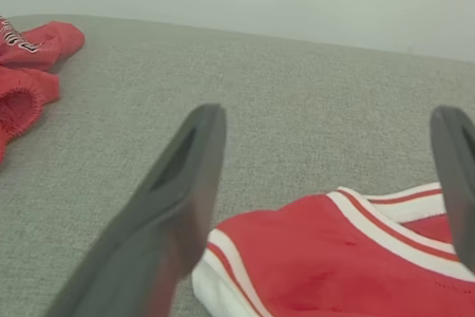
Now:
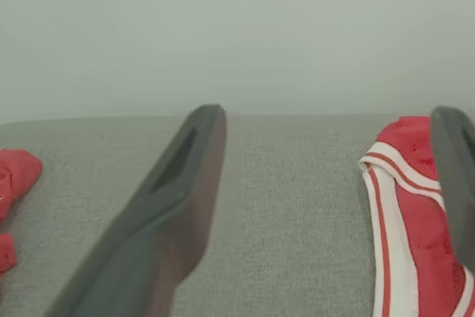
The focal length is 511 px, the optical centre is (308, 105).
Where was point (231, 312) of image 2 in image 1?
[234, 151]
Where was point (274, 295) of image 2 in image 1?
[272, 145]
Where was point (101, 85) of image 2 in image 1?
[136, 1]
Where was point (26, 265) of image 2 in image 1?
[67, 102]
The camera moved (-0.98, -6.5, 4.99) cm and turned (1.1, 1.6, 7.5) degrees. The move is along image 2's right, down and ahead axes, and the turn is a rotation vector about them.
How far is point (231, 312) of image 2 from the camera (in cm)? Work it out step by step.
Same point in image 1: (234, 151)
Lens distortion: small
With the camera's turn undone = (234, 151) rotated by (-1.1, -1.6, -7.5) degrees = (227, 171)
Disparity in y = 171 − 312 = -141 px
Pixels from centre = 171 − 105 = 66 px
Depth = (focal length × move down − pixels from centre × move ahead) / disparity = (511 × (-6.5) − 66 × 4.99) / (-141) = (-3321.5 − 329.34) / (-141) = -3650.84 / (-141) = 25.9 cm
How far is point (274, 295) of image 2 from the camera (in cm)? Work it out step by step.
Same point in image 1: (272, 145)
Lens distortion: small
With the camera's turn undone = (272, 145) rotated by (-1.1, -1.6, -7.5) degrees = (264, 160)
Disparity in y = 160 − 295 = -135 px
Pixels from centre = 160 − 105 = 55 px
Depth = (focal length × move down − pixels from centre × move ahead) / disparity = (511 × (-6.5) − 55 × 4.99) / (-135) = (-3321.5 − 274.45) / (-135) = -3595.95 / (-135) = 26.6 cm
